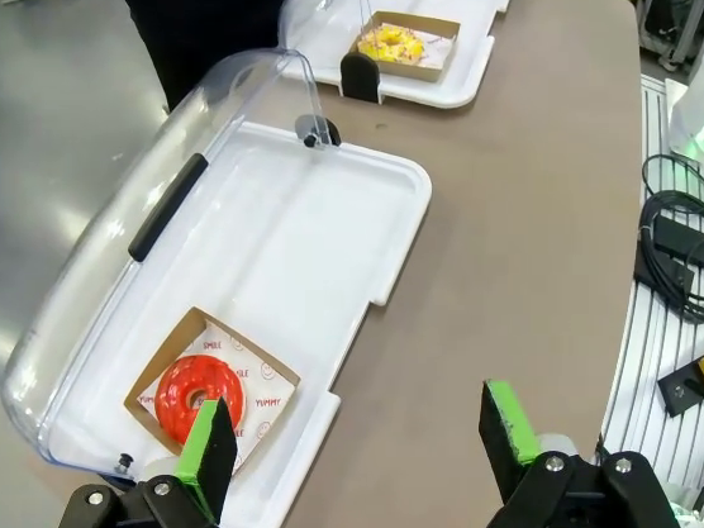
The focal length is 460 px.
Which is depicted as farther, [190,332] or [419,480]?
[190,332]

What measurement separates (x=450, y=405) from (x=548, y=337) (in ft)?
0.41

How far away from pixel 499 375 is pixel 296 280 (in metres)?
0.23

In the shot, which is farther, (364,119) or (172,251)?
(364,119)

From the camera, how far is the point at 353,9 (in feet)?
2.40

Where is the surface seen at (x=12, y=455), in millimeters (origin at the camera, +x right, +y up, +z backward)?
(-436, -248, -436)

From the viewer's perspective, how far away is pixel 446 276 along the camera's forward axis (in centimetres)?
48.5

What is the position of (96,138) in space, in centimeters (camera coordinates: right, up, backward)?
(-129.0, 63.4, -201.3)

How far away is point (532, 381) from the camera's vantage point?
423 millimetres

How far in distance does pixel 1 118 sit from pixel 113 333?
2.95 meters

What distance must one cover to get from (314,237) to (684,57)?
7.902 ft

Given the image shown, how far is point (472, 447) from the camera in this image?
0.40 m

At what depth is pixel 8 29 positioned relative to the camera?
3.07 m

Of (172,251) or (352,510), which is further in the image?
(172,251)

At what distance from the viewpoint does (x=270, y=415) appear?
16.58 inches

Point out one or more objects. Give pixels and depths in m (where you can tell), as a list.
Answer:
- red donut [199,390]
- yellow button box [700,376]: 0.507 m

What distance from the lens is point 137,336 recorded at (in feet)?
1.57

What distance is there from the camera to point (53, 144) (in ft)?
6.74
